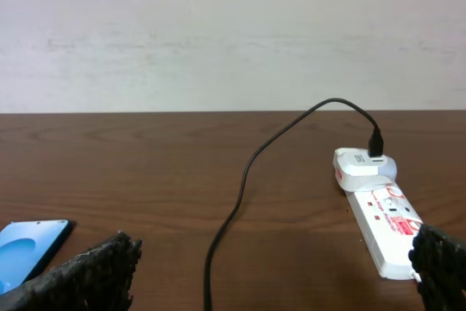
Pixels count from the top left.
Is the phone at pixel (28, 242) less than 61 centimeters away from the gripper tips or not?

Yes.

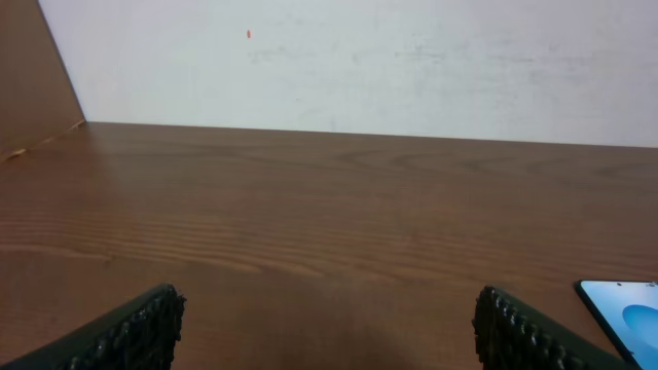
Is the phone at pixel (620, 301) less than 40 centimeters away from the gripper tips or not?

Yes.

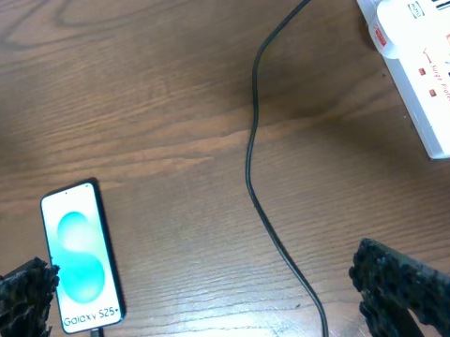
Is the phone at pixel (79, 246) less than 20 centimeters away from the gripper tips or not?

No.

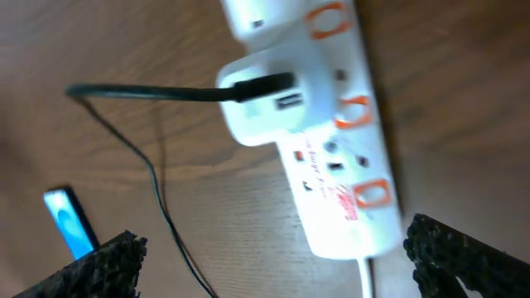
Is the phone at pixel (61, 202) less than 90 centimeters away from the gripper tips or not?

Yes.

